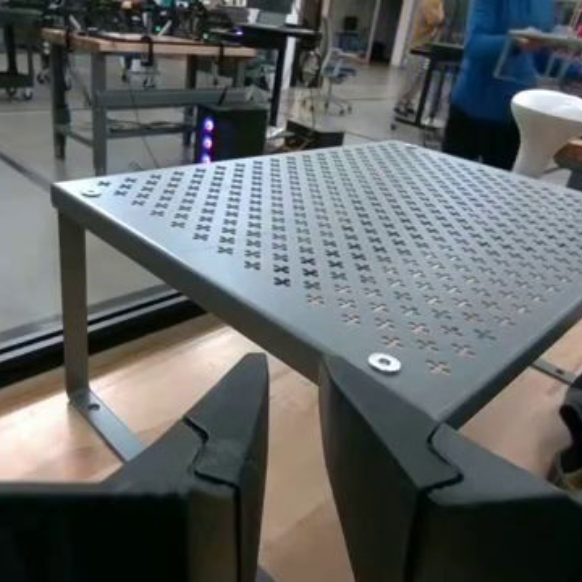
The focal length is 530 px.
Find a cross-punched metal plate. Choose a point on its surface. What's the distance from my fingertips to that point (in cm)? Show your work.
Where the fingertips would meet: pixel (296, 386), depth ≈ 11.0 cm
Cross-punched metal plate: pixel (364, 249), depth ≈ 21.6 cm
Forward = object depth - fingertip depth = 21.6 - 11.0 = 10.6 cm
Right of the fingertips ≈ 3.8 cm
Down from the fingertips ≈ -3.8 cm
Total distance = √(forward² + right² + down²) = √(10.6² + 3.8² + (-3.8)²) = 11.9 cm
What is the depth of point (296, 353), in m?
0.156
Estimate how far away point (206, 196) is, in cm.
25.6
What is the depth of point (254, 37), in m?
3.788
